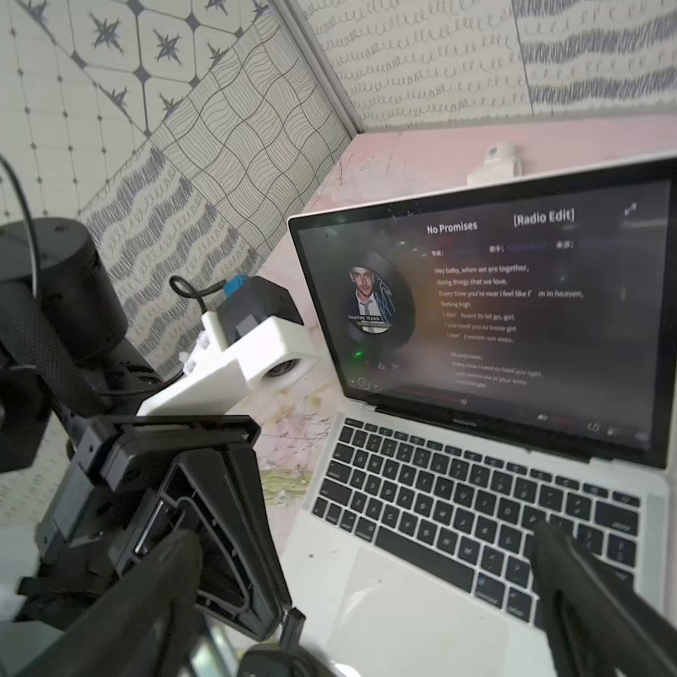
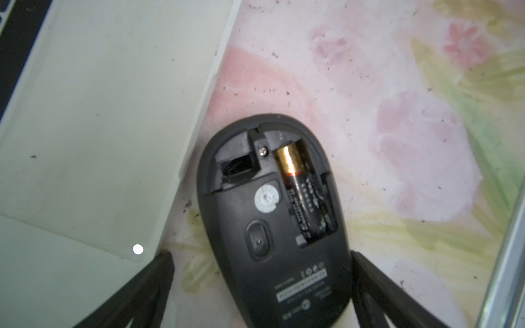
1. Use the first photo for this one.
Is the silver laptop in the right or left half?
Right.
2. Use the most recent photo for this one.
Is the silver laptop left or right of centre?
Left.
